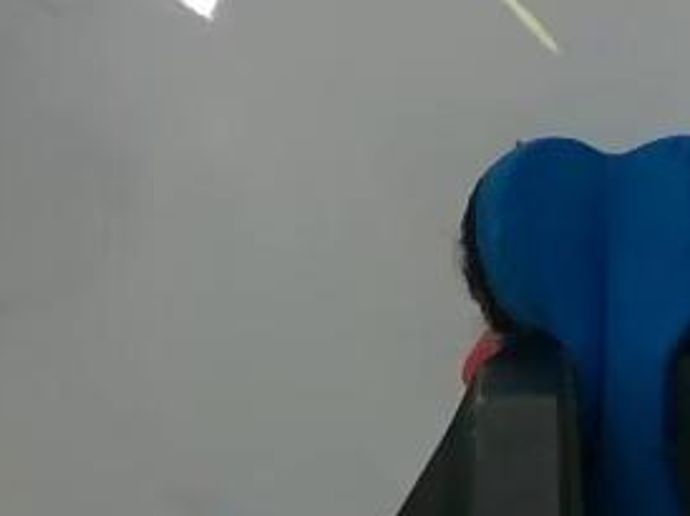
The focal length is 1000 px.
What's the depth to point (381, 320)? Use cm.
Around 12.2 cm.
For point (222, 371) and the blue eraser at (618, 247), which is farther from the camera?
Point (222, 371) sits farther back.
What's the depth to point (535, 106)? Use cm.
Its depth is about 11.5 cm.
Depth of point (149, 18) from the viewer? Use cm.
Its depth is about 12.7 cm.
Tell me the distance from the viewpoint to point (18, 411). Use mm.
140 mm, roughly.
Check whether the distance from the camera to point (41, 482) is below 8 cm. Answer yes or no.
no
